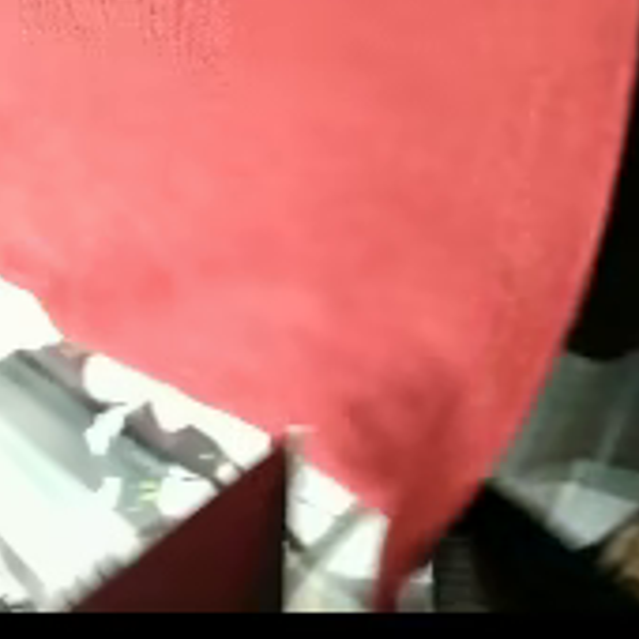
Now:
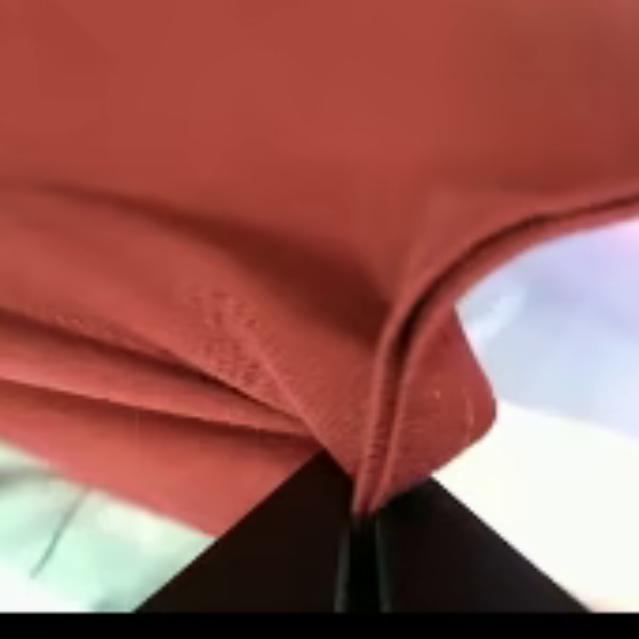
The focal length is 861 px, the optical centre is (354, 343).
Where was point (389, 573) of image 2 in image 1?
on the gripper
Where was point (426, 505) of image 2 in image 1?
on the gripper
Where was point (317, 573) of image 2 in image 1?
on the gripper
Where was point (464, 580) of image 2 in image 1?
on the gripper
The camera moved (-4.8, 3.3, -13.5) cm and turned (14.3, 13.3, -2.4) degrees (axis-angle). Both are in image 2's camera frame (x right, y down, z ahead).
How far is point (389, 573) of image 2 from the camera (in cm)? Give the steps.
Match in image 1: it moves with the camera, so can't triangulate
Depth by eye ≈ 11.2 cm
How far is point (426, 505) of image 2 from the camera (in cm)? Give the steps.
Match in image 1: it moves with the camera, so can't triangulate
Depth by eye ≈ 13.4 cm
